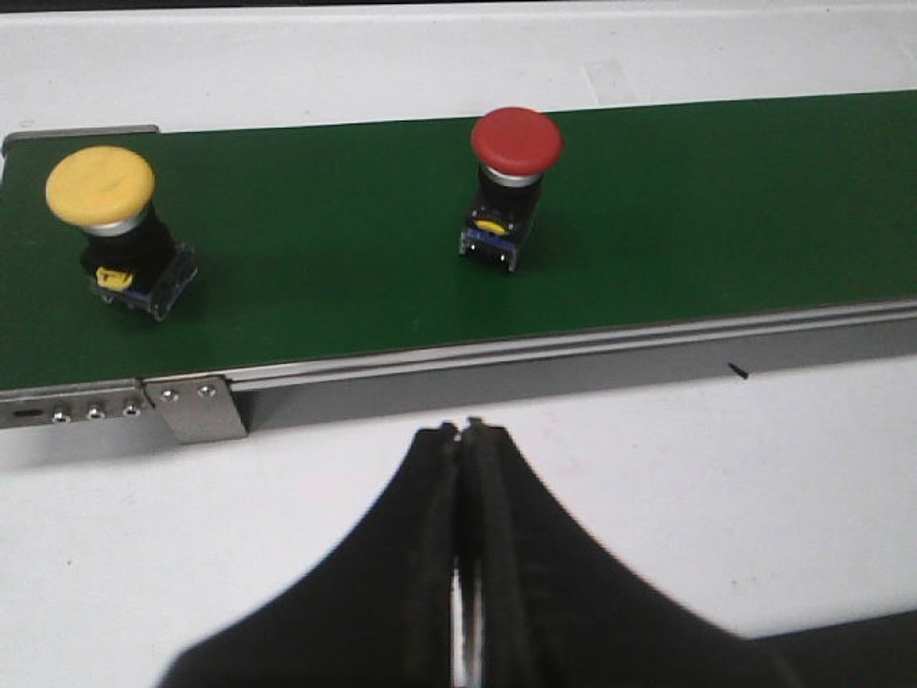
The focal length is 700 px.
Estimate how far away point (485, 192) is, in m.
0.32
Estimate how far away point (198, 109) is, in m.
0.49
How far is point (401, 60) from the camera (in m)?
0.53
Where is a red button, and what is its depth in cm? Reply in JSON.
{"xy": [517, 142], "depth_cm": 30.5}
